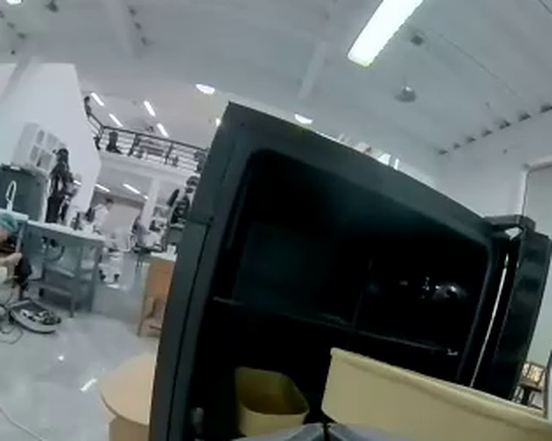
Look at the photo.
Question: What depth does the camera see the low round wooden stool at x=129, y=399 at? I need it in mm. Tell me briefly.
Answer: Estimated at 609 mm.

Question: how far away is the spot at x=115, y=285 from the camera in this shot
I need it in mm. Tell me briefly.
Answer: I'd say 2870 mm.

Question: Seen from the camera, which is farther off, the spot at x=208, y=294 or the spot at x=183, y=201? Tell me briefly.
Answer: The spot at x=183, y=201 is further away.

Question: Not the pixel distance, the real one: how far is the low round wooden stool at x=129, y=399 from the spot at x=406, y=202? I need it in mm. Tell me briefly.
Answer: Best guess: 836 mm.

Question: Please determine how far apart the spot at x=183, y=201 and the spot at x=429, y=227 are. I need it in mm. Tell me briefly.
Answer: Straight line: 3629 mm.

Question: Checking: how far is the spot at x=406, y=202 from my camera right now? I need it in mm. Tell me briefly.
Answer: I'd say 246 mm.

